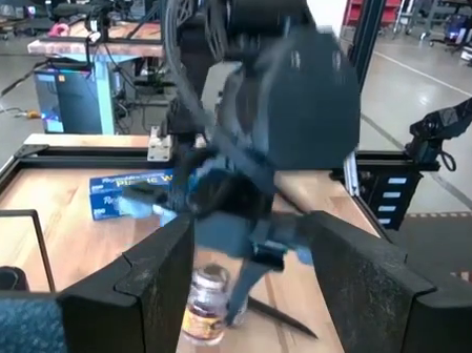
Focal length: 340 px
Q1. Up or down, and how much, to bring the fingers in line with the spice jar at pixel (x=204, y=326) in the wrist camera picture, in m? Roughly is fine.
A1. Down by 0.16 m.

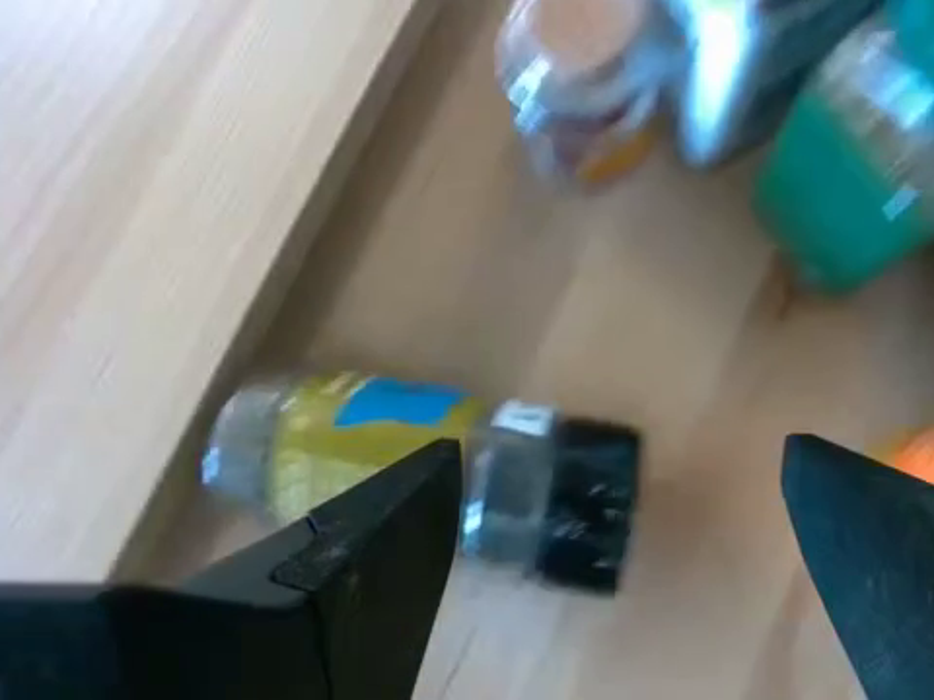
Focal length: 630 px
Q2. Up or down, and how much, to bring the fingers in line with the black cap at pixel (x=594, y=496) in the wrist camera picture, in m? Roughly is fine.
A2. Down by 0.02 m.

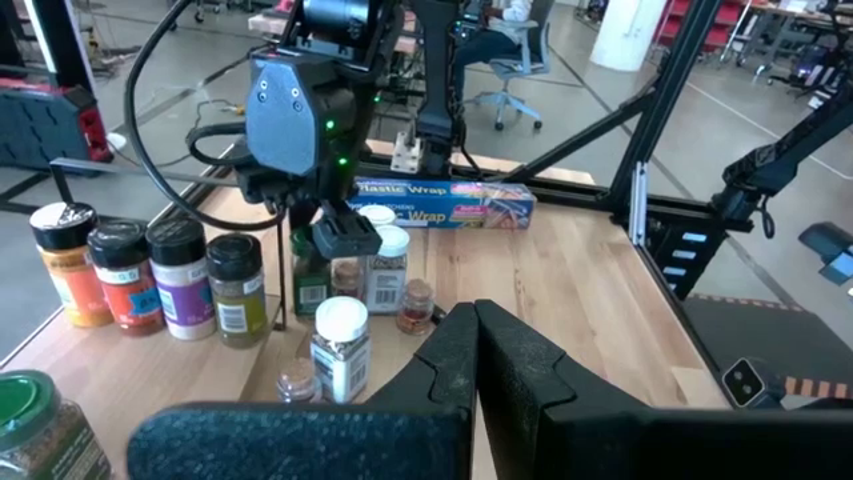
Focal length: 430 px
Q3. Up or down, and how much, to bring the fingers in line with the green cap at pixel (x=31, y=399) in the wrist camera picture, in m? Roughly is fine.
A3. Down by 0.10 m.

